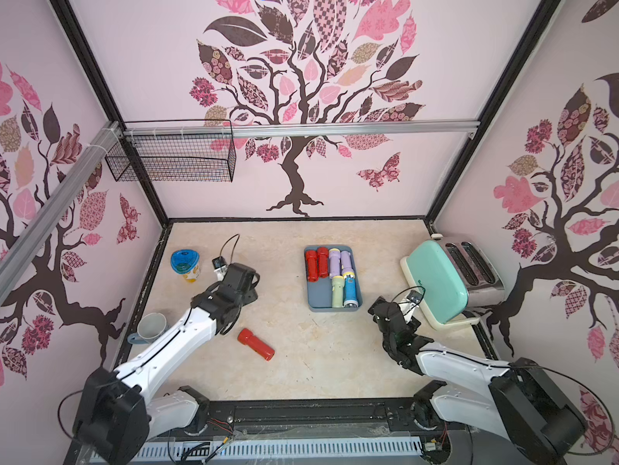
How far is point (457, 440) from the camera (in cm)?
72.2
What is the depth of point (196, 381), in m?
0.82
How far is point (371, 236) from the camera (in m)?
1.18
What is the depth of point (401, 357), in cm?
65.3
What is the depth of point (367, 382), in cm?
81.9
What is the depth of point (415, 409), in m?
0.68
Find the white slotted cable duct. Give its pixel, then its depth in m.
(402, 444), 0.720 m
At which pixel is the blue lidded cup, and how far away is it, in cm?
(186, 262), 96.6 cm
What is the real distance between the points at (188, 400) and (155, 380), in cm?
22.8
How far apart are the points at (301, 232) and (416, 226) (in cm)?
50.5
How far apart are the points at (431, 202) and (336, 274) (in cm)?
58.7
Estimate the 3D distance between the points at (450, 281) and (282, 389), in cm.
58.0
